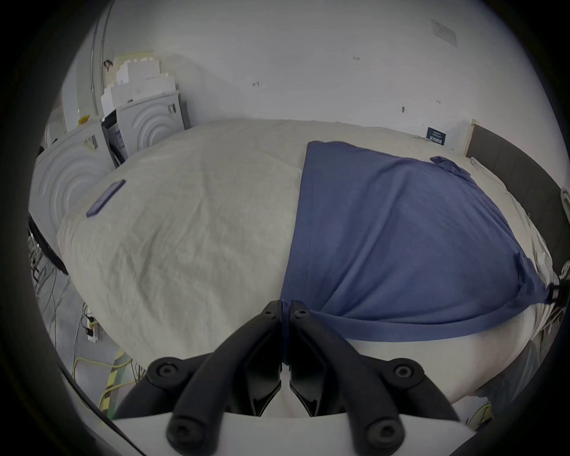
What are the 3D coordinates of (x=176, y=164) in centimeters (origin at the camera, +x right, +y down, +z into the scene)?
(-30.6, -18.0, 38.7)

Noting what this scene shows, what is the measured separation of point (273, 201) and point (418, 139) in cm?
111.3

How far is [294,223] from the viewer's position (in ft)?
0.690

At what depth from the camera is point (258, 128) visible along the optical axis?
650 millimetres

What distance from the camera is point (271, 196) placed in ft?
0.836

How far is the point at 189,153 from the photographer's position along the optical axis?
44.4 cm

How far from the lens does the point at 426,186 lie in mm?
274

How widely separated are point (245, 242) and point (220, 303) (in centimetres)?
7.6

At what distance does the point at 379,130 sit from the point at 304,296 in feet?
3.322

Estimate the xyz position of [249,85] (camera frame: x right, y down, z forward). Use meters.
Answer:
(-0.245, -0.969, 0.855)

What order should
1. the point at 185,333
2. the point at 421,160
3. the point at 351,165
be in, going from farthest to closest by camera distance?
the point at 421,160
the point at 351,165
the point at 185,333

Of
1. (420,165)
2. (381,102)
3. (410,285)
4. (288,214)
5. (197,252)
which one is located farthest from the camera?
(381,102)

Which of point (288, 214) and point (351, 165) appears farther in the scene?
point (351, 165)

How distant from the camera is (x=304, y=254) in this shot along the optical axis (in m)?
0.172

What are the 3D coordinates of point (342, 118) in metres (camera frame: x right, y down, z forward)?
(0.369, -0.716, 0.904)

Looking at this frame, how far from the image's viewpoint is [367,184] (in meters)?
0.263

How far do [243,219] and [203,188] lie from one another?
0.129 meters

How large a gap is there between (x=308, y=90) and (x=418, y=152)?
0.765m

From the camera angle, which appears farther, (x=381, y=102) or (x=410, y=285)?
(x=381, y=102)

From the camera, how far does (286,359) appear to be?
0.084 m

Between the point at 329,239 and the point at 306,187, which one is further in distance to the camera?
the point at 306,187

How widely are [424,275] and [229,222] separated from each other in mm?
250

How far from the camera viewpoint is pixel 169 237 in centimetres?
19.5
